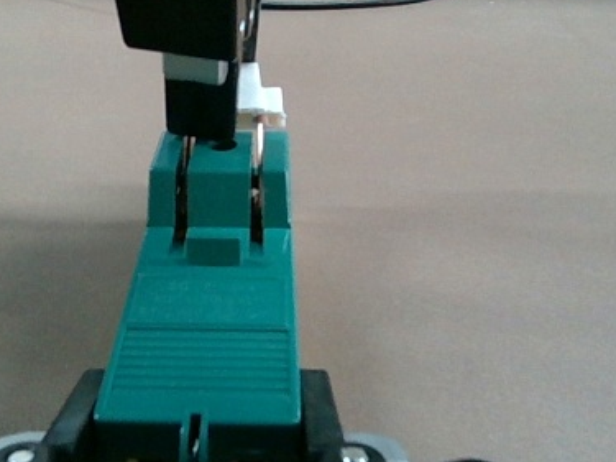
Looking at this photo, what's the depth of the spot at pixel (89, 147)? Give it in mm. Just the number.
290
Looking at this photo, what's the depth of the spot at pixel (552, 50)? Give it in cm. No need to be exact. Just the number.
43
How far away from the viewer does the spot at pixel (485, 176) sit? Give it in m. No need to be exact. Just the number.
0.28
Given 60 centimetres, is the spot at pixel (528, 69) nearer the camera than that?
Yep.
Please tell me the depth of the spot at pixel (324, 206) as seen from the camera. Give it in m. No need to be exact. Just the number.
0.26
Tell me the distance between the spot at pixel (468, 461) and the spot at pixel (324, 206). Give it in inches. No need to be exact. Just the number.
6
